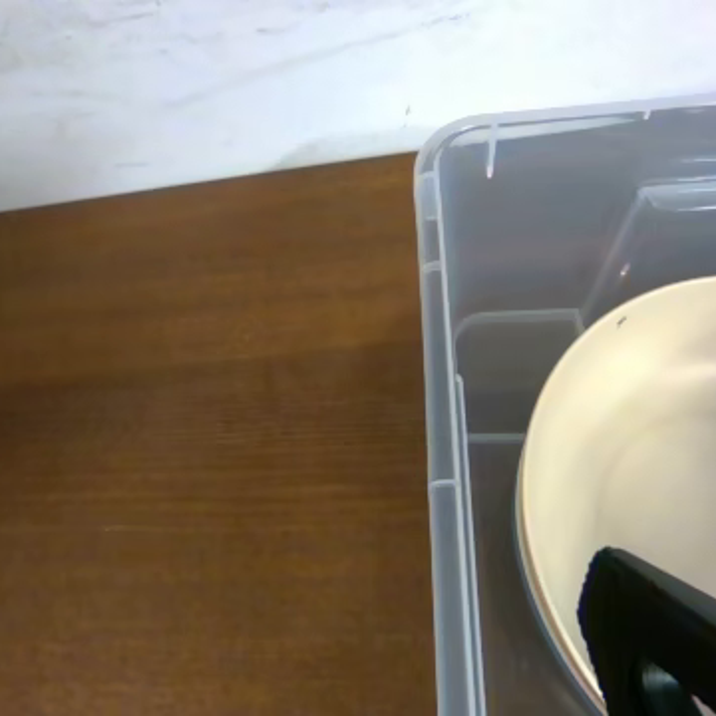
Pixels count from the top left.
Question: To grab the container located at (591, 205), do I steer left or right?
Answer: right

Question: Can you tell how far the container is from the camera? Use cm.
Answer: 28.4

